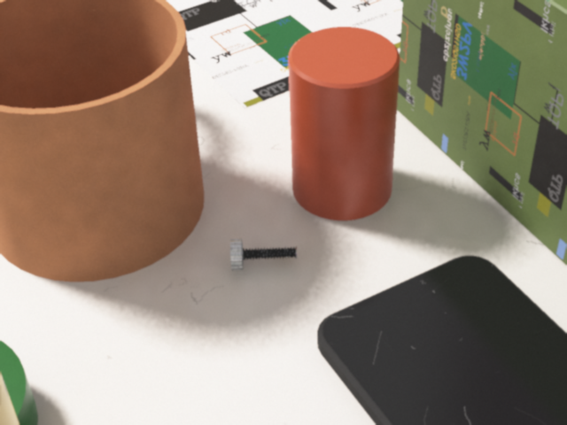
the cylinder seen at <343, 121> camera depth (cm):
35.1
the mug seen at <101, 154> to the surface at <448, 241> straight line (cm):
14.0
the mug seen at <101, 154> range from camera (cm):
32.7
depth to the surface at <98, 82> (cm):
40.7
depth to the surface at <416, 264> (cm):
36.6
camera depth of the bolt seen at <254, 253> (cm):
36.3
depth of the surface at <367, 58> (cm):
35.3
